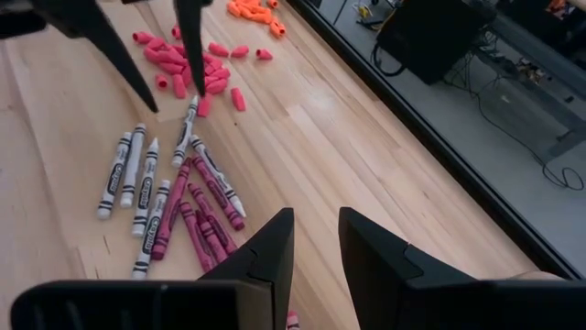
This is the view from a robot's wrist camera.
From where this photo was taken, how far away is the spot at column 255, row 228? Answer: 0.8 ft
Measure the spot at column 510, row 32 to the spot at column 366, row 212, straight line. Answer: 8.2 ft
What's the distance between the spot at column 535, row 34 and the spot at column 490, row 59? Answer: 1.0 ft
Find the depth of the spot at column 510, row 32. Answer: 6.8 ft
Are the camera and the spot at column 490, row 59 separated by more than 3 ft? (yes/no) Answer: yes
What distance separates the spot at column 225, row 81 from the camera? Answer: 1.1 ft
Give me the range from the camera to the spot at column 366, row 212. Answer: 1.0 ft
